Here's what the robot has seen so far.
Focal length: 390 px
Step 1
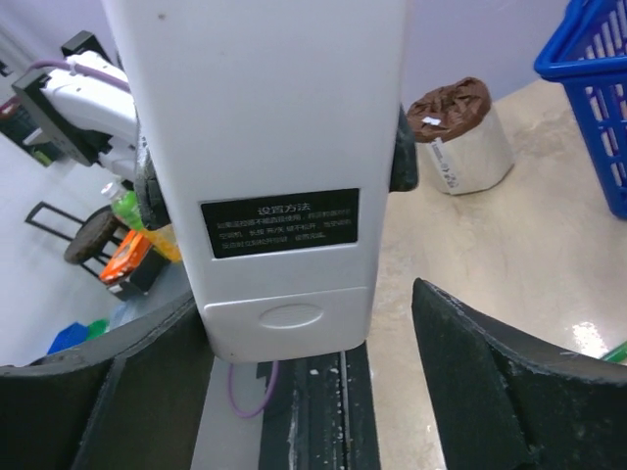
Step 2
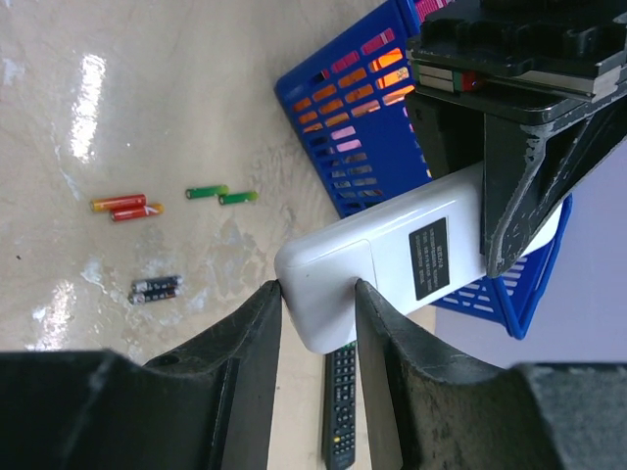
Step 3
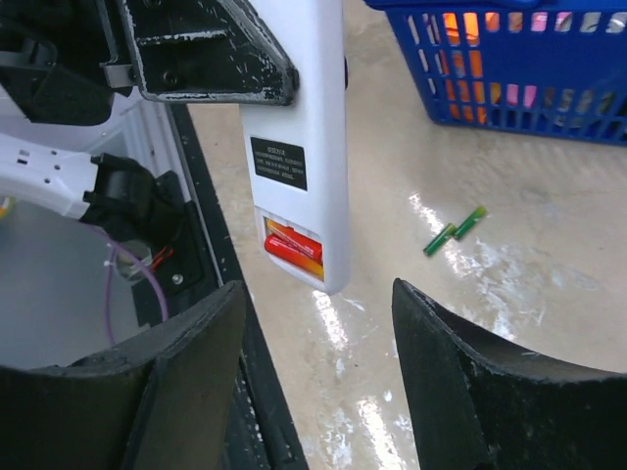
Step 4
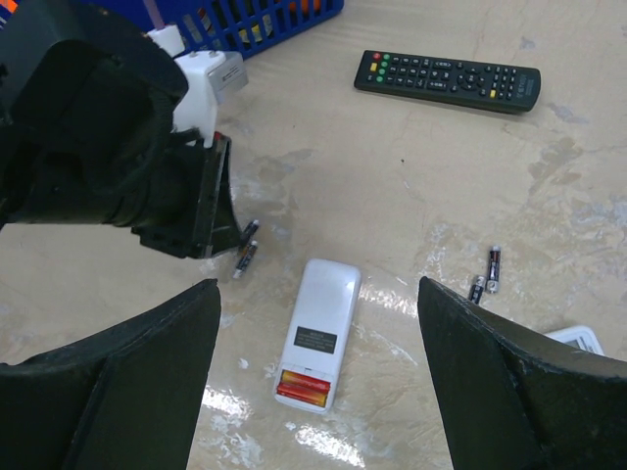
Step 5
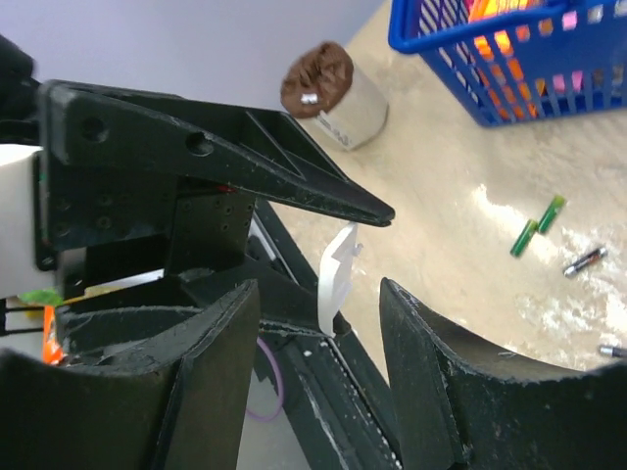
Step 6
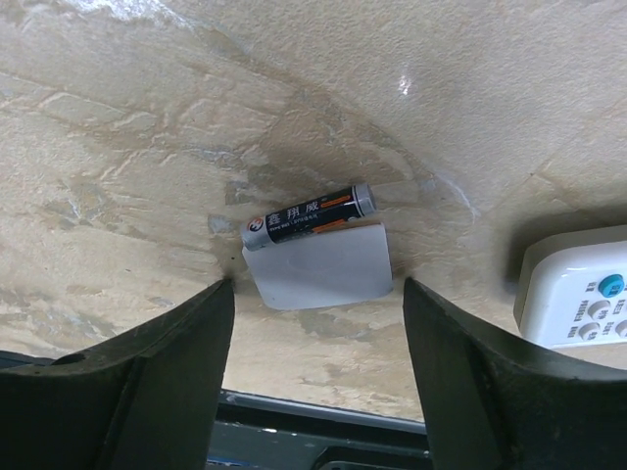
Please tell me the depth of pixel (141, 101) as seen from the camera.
Approximately 9.9 centimeters.

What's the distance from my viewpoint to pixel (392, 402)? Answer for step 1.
Approximately 41.2 centimeters.

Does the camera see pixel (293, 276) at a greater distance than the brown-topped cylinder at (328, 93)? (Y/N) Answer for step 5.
Y.

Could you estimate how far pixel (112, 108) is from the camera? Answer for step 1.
Approximately 33.2 centimeters.

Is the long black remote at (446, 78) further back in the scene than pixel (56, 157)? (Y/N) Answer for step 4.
Y.

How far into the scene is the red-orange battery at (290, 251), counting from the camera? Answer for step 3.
Approximately 17.6 centimeters.

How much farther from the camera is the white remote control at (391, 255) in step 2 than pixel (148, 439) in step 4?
5.9 centimeters.

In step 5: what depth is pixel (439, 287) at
Approximately 47.1 centimeters.

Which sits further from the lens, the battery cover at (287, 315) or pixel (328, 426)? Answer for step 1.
Pixel (328, 426).

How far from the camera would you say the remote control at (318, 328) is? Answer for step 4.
Approximately 34.5 centimeters.

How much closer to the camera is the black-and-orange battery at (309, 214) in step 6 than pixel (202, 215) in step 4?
16.6 centimeters.

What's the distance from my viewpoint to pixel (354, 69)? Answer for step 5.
Approximately 51.4 centimeters.

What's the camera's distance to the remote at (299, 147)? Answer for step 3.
Approximately 14.1 centimeters.

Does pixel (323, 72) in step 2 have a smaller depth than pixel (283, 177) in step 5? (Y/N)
N.

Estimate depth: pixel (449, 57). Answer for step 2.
Approximately 12.6 centimeters.

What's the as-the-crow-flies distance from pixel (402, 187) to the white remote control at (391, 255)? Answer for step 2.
Approximately 27.7 centimeters.

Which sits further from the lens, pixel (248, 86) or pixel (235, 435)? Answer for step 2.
Pixel (248, 86).

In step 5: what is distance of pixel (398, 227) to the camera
Approximately 52.5 centimeters.

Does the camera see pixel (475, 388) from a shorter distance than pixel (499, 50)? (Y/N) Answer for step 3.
Y.

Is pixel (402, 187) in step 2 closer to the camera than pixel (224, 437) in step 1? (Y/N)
Y.

